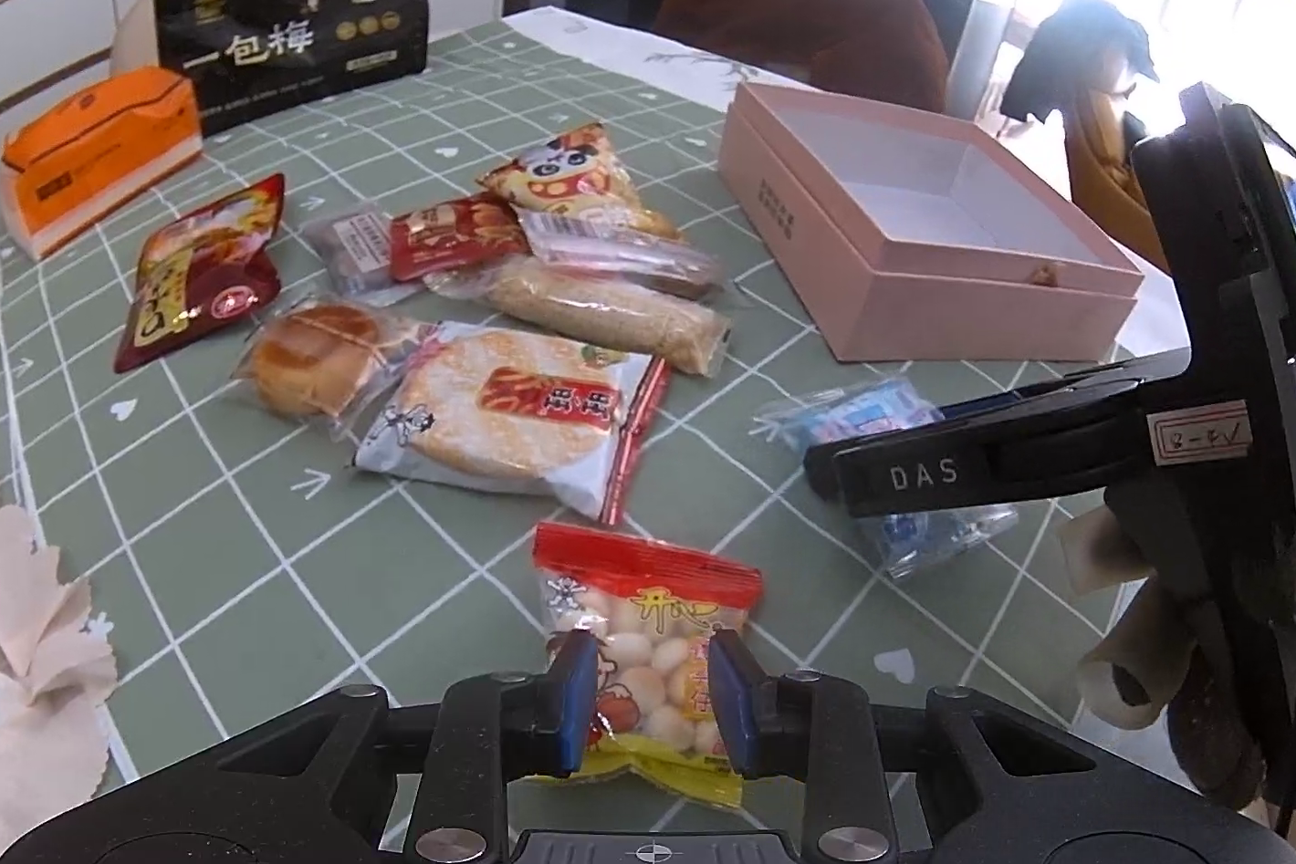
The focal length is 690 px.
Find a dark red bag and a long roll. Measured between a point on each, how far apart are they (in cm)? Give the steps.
Dark red bag: pixel (202, 272), depth: about 27.5 cm
Long roll: pixel (603, 313), depth: about 28.2 cm
Offset across the image: about 20.6 cm
Depth offset = 28.2 - 27.5 = 0.7 cm
Distance = sqrt(offset across the image^2 + depth offset^2) = sqrt(20.6^2 + 0.7^2) = 20.6 cm
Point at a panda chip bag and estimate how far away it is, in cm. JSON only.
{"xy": [567, 182], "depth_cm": 32.6}
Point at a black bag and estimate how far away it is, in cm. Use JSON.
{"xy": [292, 15], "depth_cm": 40.0}
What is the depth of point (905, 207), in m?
0.433
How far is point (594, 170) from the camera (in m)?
0.338
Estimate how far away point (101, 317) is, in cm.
27.2
